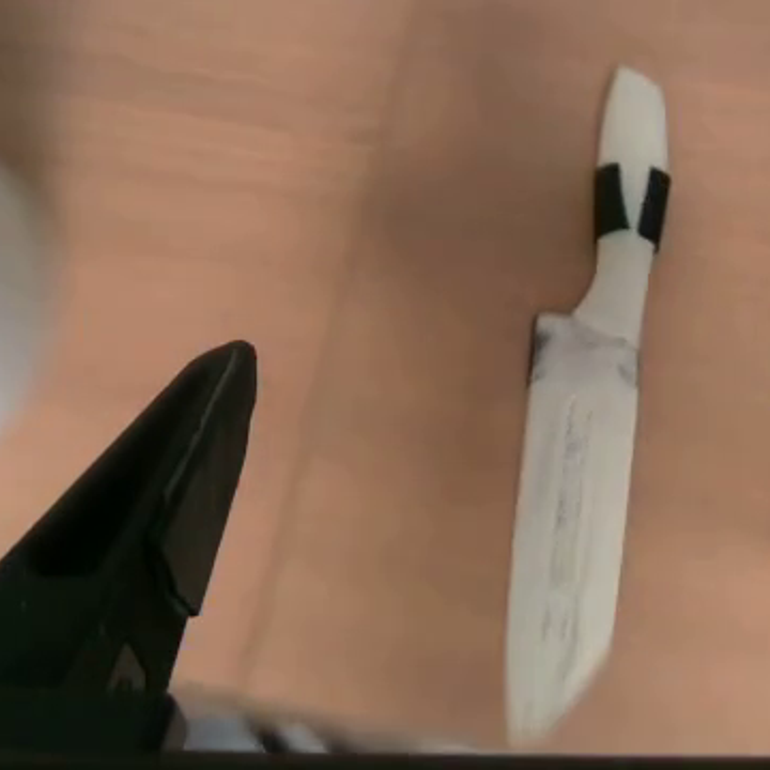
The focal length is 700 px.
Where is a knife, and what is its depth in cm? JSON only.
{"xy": [584, 371], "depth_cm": 27.3}
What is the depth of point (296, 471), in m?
0.28
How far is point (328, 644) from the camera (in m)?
0.26
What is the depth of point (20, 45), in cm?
33.4
